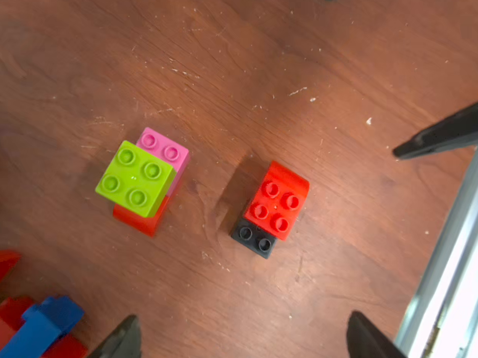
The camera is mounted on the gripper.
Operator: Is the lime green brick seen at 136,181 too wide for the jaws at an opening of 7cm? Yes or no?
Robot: no
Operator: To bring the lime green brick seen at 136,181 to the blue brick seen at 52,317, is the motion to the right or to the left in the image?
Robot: left
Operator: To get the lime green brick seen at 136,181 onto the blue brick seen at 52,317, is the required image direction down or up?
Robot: down
